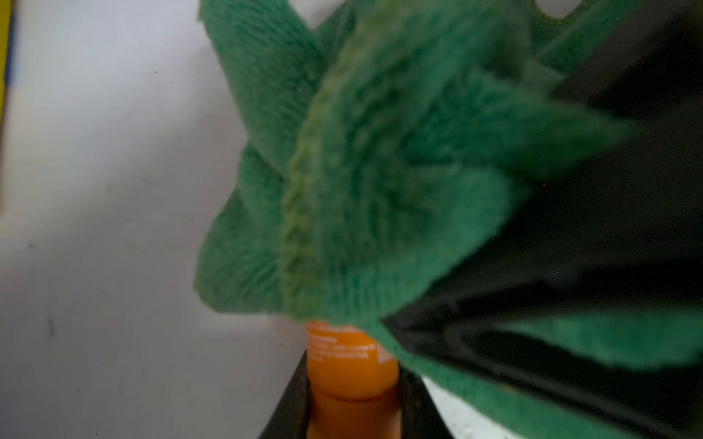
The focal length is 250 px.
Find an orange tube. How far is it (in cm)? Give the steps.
Location: (352, 369)
Edge pixels: (309, 380), (397, 380)
Size in pixels = 397 - 309 = 88 px
Physical size ≈ 2.7 cm
Depth = focal length × physical size / size in pixels = 250 × 2.7 / 88 = 7.7 cm
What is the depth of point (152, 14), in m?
0.103
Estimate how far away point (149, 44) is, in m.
0.102
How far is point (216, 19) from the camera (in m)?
0.071
